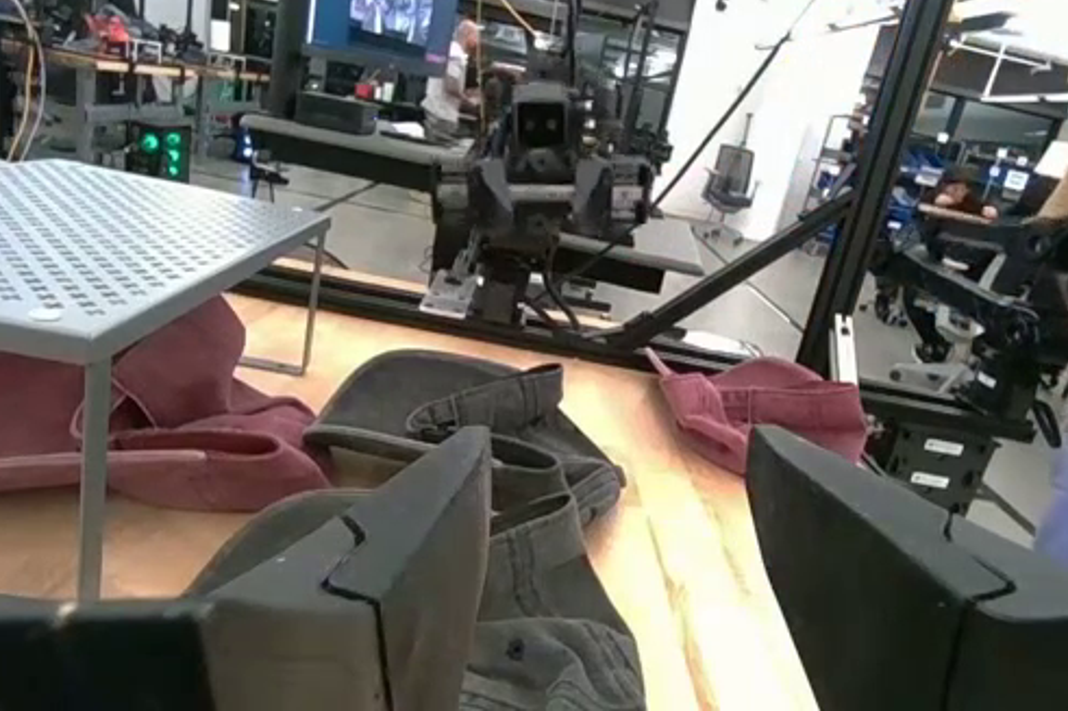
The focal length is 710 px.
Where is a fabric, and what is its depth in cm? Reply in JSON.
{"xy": [766, 392], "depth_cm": 64.2}
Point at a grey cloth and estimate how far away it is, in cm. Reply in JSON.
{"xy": [553, 657], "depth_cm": 31.3}
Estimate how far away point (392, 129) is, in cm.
128.3
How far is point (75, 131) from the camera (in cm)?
390.6
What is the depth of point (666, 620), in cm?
38.7
